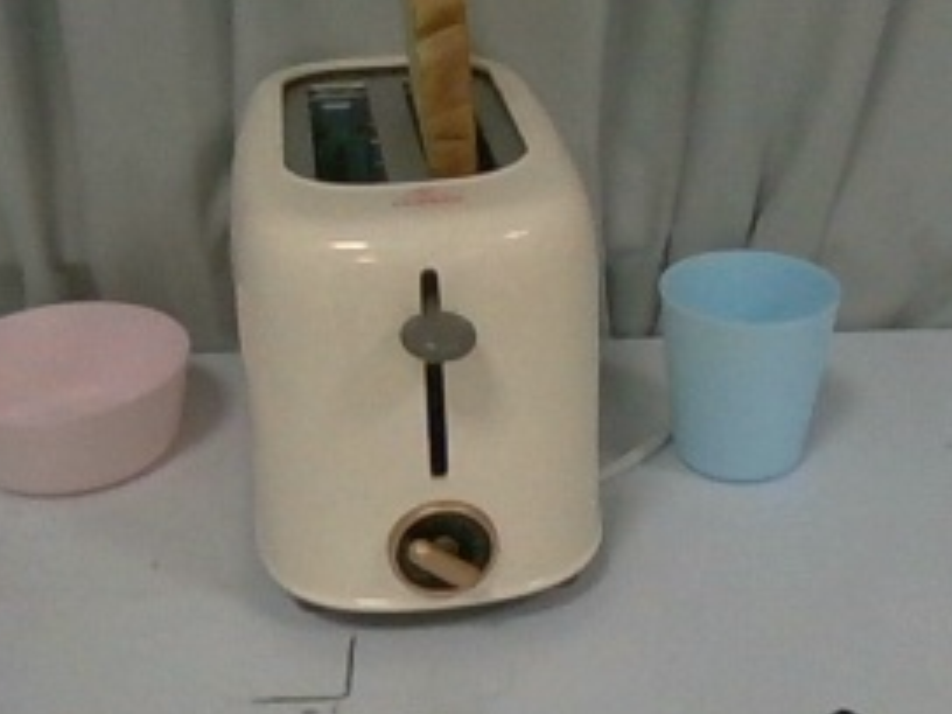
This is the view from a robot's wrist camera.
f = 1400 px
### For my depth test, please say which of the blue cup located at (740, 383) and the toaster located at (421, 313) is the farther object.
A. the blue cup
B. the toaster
A.

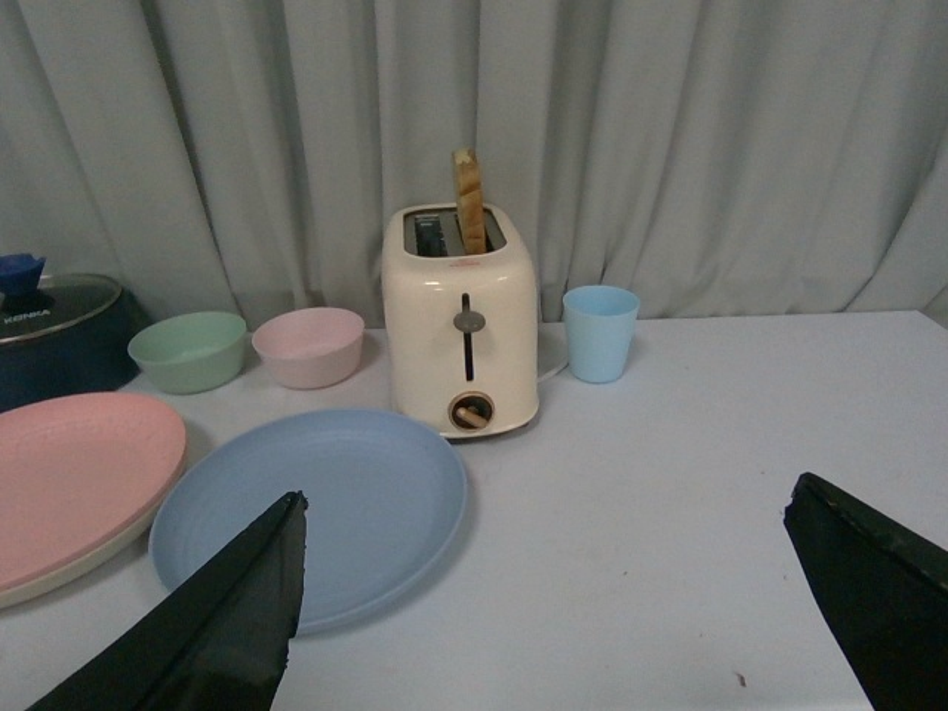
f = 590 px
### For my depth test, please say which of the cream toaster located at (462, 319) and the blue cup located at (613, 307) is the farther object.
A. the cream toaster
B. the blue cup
B.

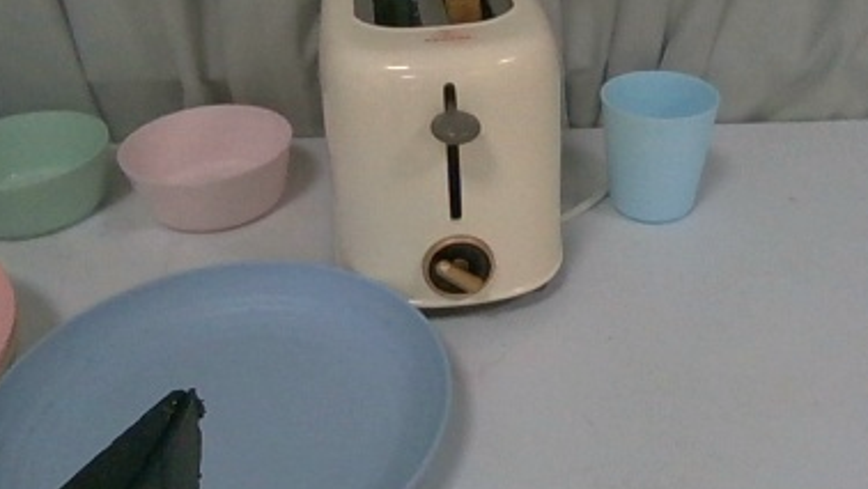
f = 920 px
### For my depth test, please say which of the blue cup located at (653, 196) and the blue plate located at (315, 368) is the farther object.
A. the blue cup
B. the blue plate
A.

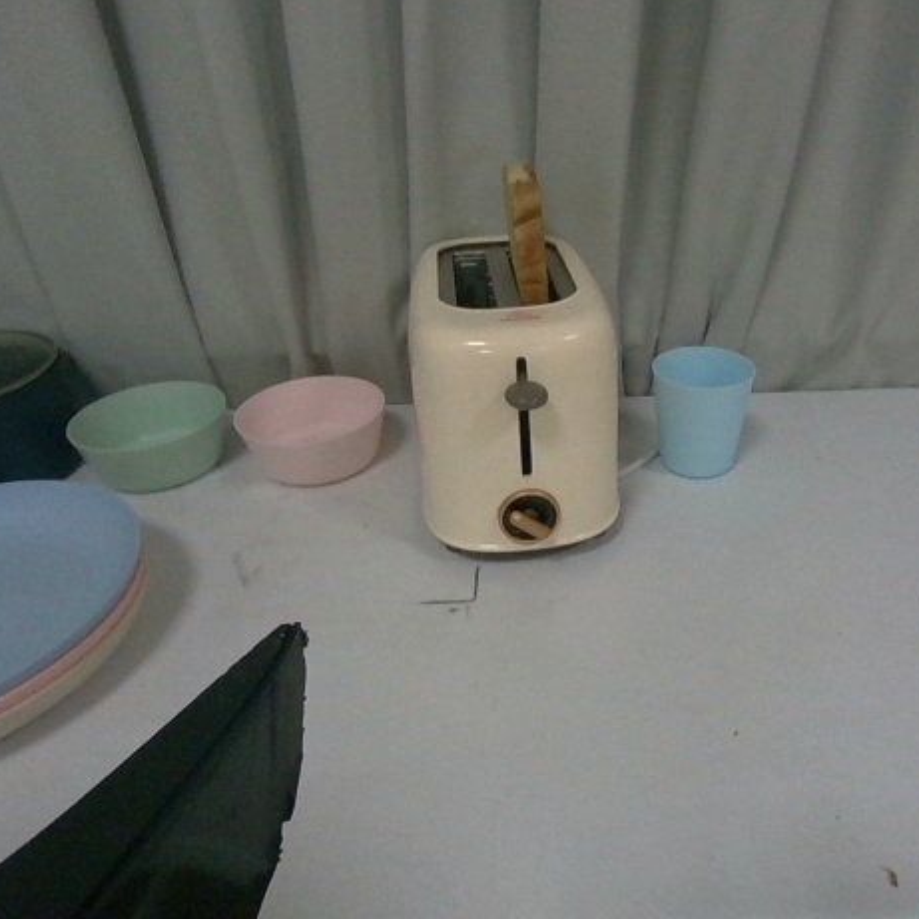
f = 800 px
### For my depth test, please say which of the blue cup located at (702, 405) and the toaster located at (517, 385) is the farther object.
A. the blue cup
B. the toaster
A.

